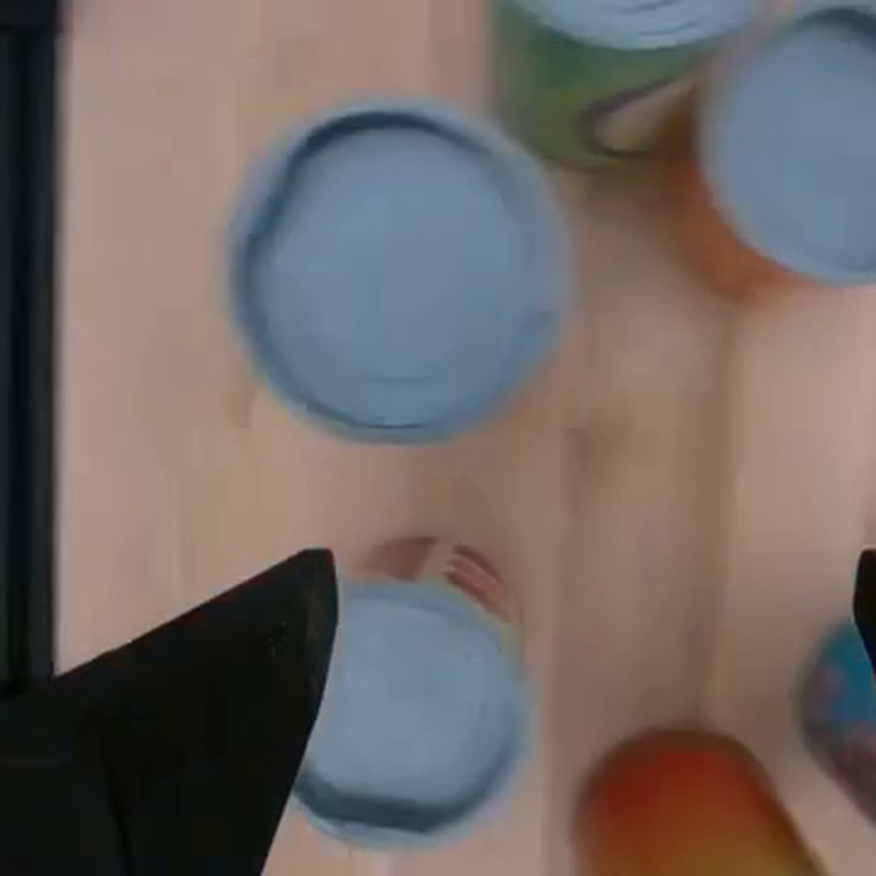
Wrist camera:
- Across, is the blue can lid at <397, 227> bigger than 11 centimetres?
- no
